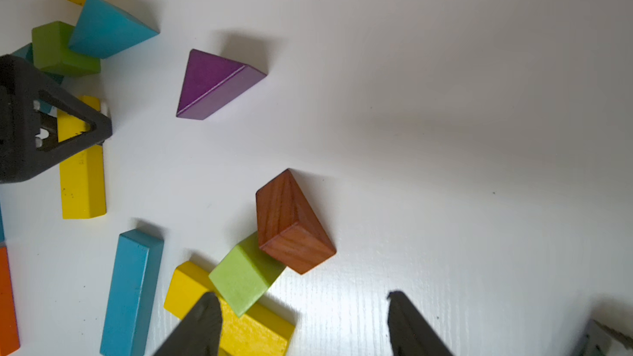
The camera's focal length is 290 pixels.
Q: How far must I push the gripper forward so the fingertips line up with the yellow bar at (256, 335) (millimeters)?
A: 52
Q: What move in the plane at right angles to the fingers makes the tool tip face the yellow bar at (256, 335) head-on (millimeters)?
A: left: 27, down: 94
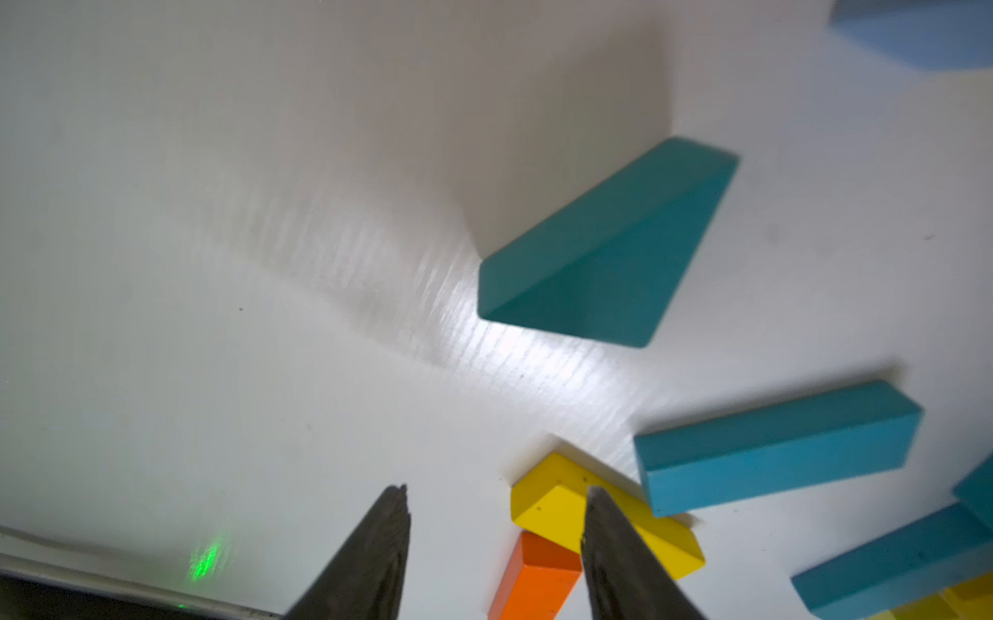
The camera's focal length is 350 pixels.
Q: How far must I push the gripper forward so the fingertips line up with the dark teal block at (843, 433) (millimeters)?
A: 24
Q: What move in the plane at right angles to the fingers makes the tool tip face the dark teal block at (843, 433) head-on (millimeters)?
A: right: 117, up: 0
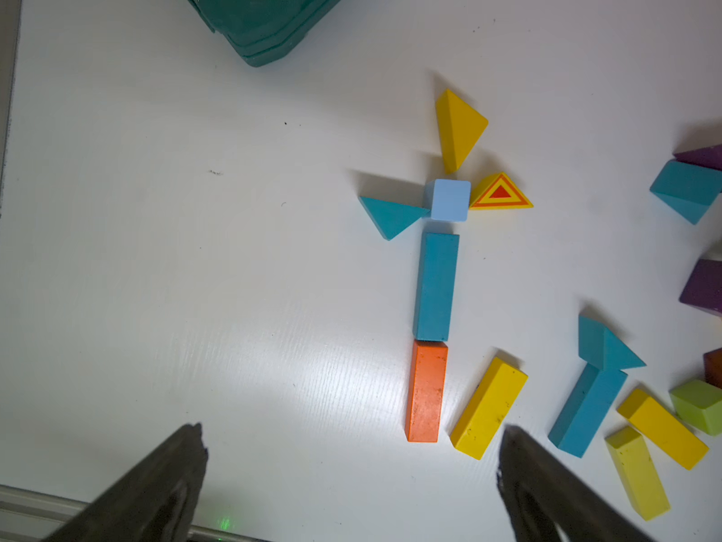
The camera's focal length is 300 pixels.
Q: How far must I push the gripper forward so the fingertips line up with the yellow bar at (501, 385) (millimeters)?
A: 144
